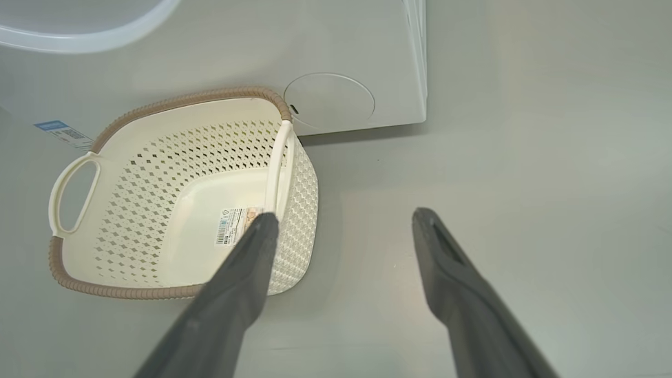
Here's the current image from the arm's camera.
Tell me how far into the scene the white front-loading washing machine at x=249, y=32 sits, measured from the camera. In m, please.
It's about 0.31 m away.
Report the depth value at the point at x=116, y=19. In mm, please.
336 mm, roughly.
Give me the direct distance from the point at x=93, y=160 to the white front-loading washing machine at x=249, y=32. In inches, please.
Best guess: 11 in.
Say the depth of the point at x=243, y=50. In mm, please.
About 335 mm.
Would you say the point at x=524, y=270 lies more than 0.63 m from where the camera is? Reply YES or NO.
NO
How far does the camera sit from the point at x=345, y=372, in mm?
I'd estimate 356 mm.
